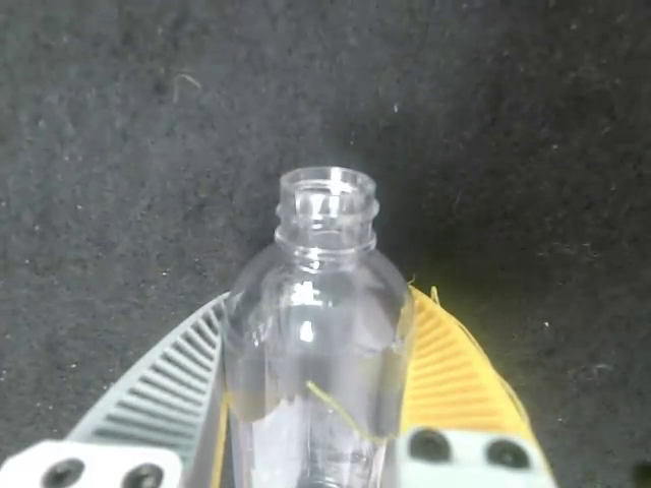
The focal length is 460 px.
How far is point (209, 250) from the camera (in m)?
0.12
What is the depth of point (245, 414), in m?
0.10
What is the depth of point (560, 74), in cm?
10.3
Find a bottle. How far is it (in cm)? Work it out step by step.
Position in the image: (319, 309)
Opposite edges: (225, 327), (412, 327)
Size in pixels = 412 - 225 = 187 px
Physical size ~ 4.3 cm
Depth = focal length * physical size / size in pixels = 460 * 4.3 / 187 = 10.6 cm
